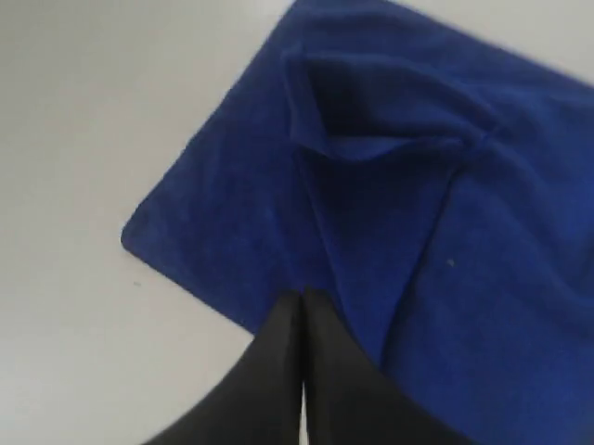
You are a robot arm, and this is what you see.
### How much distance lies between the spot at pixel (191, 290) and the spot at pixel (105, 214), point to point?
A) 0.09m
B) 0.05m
A) 0.09m

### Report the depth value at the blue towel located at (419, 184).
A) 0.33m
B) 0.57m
A) 0.33m

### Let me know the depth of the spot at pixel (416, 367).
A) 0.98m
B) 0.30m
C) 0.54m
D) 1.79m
B) 0.30m

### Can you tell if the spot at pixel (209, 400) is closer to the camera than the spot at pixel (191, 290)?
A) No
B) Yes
B) Yes

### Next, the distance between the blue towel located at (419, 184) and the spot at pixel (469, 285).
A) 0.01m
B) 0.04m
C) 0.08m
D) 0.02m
C) 0.08m

